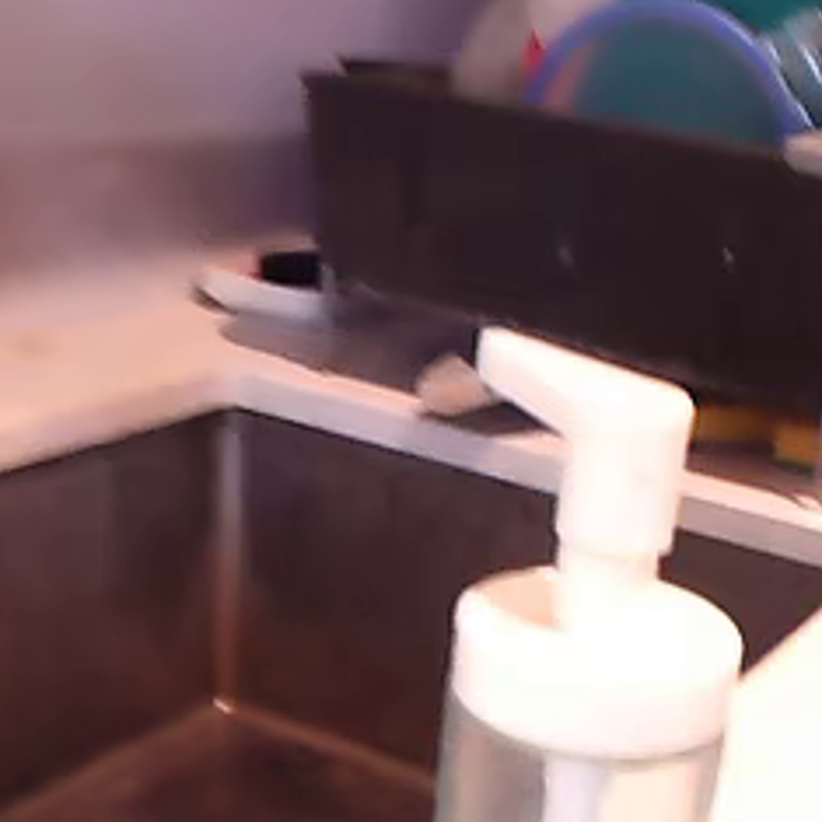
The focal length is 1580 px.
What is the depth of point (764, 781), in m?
0.509
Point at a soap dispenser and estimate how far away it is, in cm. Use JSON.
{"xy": [592, 669], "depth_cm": 30.5}
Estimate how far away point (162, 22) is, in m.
0.935
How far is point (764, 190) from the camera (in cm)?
70.8
